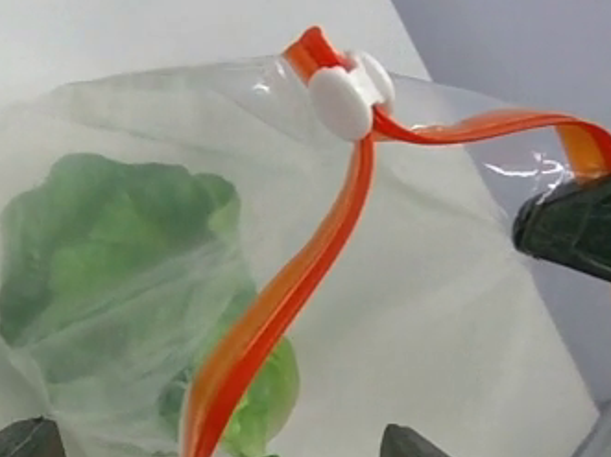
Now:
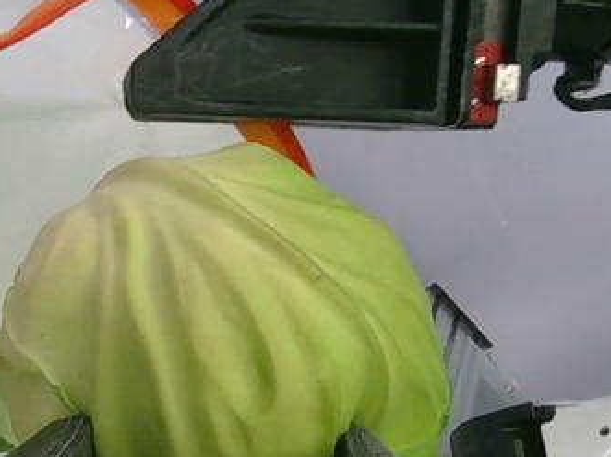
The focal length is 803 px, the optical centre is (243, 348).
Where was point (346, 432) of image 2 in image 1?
moved
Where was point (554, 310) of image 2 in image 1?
out of view
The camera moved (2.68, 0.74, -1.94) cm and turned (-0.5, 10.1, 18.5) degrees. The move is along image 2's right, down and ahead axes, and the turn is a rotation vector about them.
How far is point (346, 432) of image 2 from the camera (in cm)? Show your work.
Match in image 1: it moved, so can't triangulate
Depth ≈ 13.5 cm
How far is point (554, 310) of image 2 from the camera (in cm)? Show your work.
Match in image 1: out of view, so can't triangulate
Depth ≈ 79.8 cm
